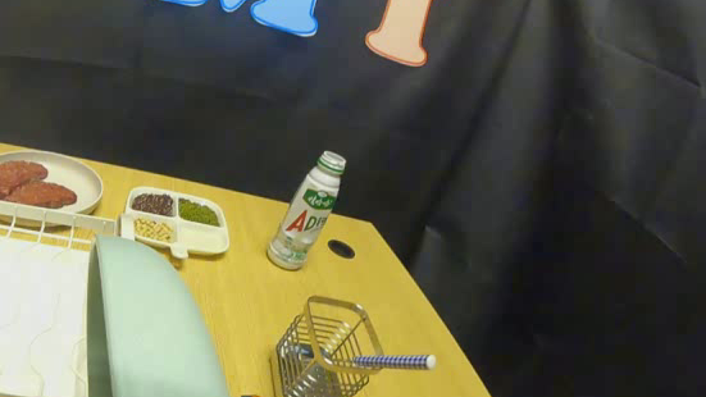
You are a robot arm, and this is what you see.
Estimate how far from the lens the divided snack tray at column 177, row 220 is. The camera is 574 mm from the divided snack tray at column 177, row 220.
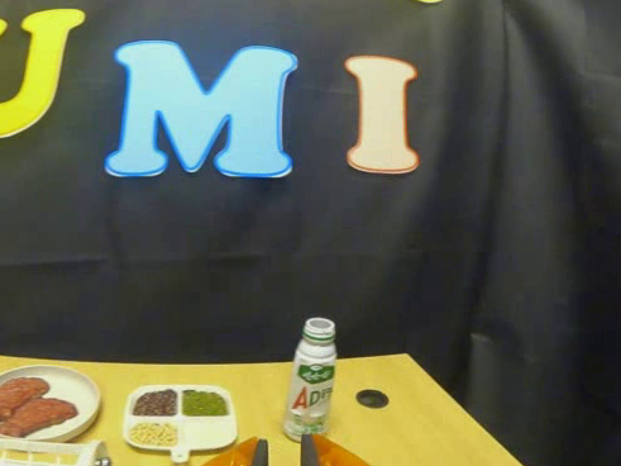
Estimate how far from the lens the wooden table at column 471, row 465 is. The camera is 436 mm from the wooden table at column 471, row 465.
